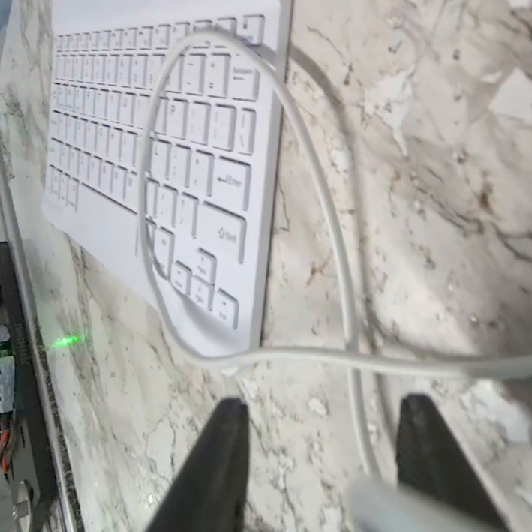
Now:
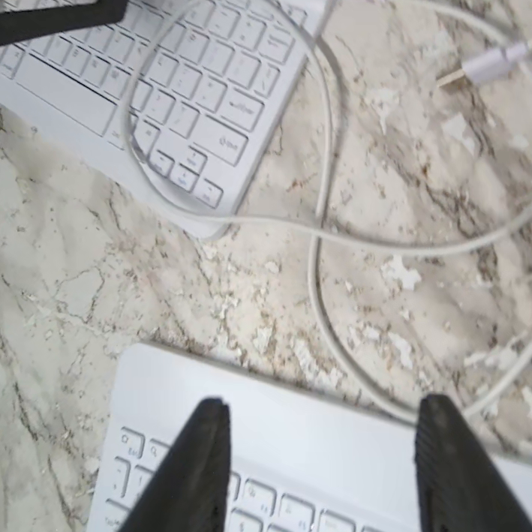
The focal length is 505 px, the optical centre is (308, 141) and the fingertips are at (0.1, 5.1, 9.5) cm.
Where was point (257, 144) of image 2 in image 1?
[256, 224]
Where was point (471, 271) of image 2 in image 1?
out of view
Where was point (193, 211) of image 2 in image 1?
[212, 341]
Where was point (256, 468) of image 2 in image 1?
out of view
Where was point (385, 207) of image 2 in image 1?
[439, 284]
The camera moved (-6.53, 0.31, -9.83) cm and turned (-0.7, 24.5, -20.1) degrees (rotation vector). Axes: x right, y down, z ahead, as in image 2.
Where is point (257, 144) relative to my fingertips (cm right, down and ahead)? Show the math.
Match in image 1: (256, 224)
Lens distortion: small
Without the rotation = (256, 224) rotated by (0.7, -24.5, 20.1) degrees = (-14, 162)
Parallax in x = -14 − 257 = -271 px
Pixels from centre = -14 − 308 = -322 px
Depth = (focal length × move right − pixels from centre × move ahead) ÷ parallax = (505 × (-6.53) − (-322) × (-9.83)) ÷ (-271) = (-3297.65 − 3165.26) ÷ (-271) = -6462.91 ÷ (-271) = 23.8 cm
Right of the camera = (x − centre x) × depth ÷ focal length = (257 − 308) × 23.8 ÷ 505 = -2.4 cm
Down from the camera = (y − centre y) × depth ÷ focal length = (144 − 141) × 23.8 ÷ 505 = 0.1 cm
From the fingertips = (right, down, depth) − fingertips = (-2.4, 0.1, 23.8) − (0.1, 5.1, 9.5) = (-2.5, -5.0, 14.3) cm
Would closing now pinch that exact spot? no
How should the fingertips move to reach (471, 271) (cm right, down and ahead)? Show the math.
Match in image 1: out of view, so can't triangulate
Estimated depth ≈ 20.0 cm
Right of the camera ≈ 6.5 cm
Down from the camera ≈ 4.8 cm
From the fingertips = (right, down, depth) − fingertips = (6.5, 4.8, 20.0) − (0.1, 5.1, 9.5) = (6.4, -0.3, 10.5) cm
Would closing now pinch that exact spot? no
